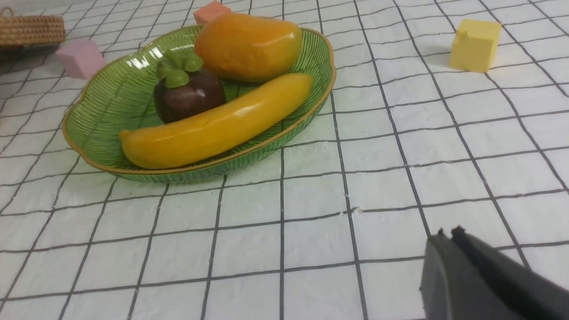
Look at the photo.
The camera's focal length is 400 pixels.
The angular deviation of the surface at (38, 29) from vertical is 1°.
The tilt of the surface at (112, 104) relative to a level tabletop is 41°.
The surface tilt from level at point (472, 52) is 90°.
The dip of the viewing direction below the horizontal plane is 42°.
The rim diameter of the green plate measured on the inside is 0.233 meters.
